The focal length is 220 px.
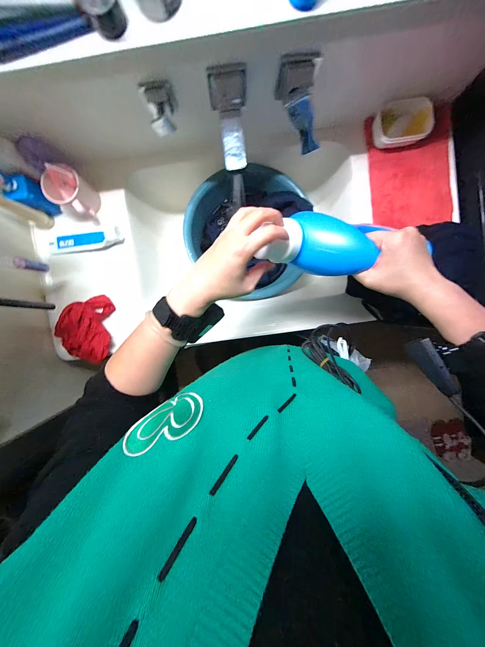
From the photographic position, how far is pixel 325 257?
31.6cm

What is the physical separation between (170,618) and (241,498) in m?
0.064

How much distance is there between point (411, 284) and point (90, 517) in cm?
37.0

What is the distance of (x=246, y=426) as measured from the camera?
0.203m

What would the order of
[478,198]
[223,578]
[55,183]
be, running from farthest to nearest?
1. [478,198]
2. [55,183]
3. [223,578]

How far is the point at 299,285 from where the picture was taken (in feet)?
2.133

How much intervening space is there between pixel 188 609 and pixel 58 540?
8.6 centimetres

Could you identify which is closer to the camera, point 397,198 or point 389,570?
point 389,570

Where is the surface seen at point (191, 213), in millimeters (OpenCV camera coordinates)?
(-126, -272, 550)

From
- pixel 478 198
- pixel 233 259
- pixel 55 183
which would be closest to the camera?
pixel 233 259

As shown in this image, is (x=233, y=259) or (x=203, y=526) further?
(x=233, y=259)

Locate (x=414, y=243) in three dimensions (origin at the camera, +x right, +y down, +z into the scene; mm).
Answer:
(204, -94, 265)

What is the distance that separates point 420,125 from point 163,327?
0.677 meters

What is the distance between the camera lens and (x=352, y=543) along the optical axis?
0.457 feet

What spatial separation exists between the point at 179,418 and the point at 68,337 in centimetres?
44.4

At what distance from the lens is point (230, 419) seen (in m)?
0.209

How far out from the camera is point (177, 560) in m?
0.135

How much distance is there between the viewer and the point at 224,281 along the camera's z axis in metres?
0.270

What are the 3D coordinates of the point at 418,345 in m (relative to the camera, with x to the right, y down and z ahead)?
(0.223, 0.027, 0.284)

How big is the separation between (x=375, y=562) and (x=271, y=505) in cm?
6.5

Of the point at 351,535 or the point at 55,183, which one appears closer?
the point at 351,535

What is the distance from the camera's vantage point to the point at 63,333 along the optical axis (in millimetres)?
512

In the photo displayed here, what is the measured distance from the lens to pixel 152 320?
276 mm
